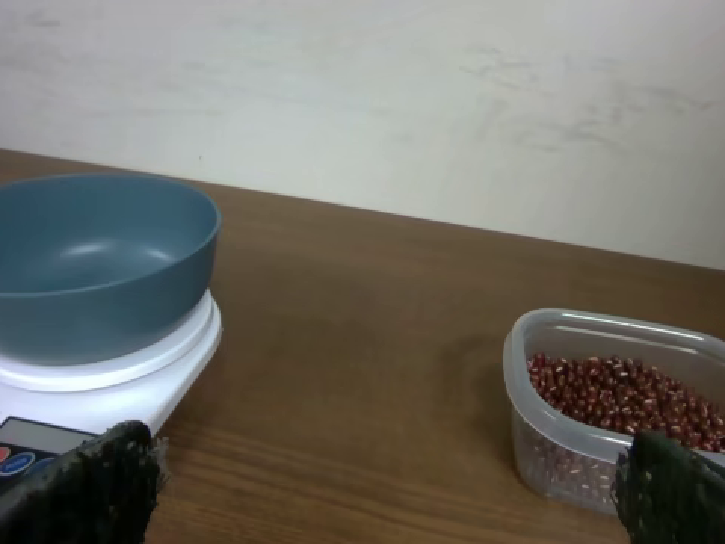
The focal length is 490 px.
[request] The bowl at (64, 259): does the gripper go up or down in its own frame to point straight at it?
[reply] Down
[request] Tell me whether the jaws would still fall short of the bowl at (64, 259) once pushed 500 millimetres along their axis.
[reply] No
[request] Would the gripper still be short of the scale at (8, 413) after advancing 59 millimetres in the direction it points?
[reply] Yes
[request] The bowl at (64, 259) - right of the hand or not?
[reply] No
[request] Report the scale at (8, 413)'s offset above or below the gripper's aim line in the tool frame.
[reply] 114 millimetres down
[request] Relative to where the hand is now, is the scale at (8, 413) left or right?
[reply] Left
